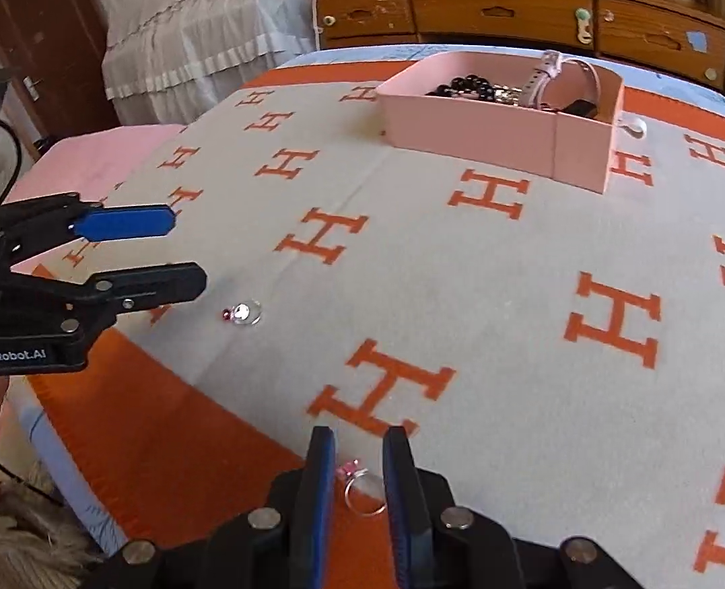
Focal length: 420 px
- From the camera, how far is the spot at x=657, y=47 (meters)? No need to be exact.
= 0.63
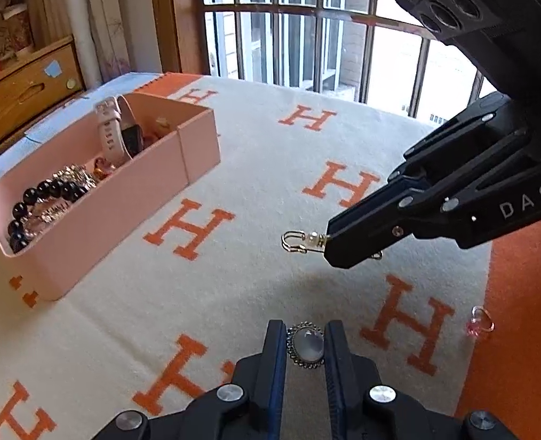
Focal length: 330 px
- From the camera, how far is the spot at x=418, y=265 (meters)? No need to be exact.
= 0.18
